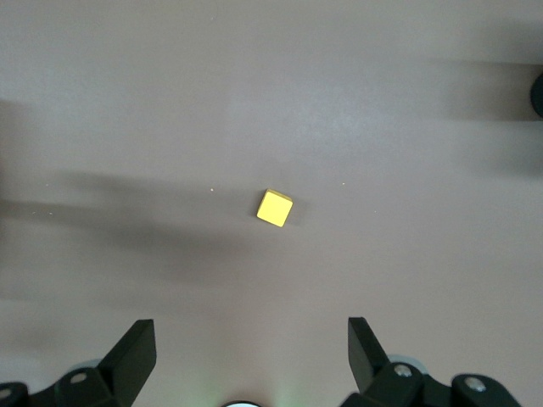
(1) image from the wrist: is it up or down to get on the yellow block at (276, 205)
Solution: Up
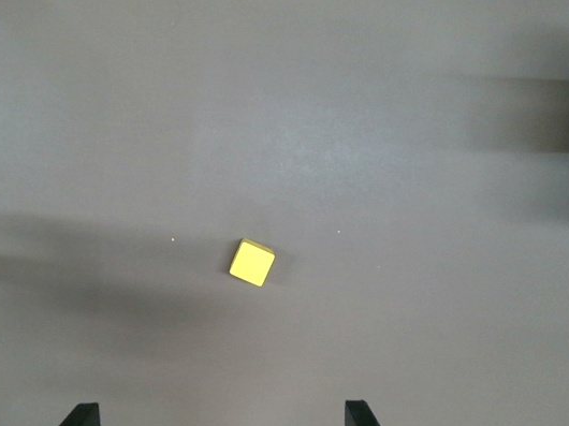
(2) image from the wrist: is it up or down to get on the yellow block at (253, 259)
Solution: Up
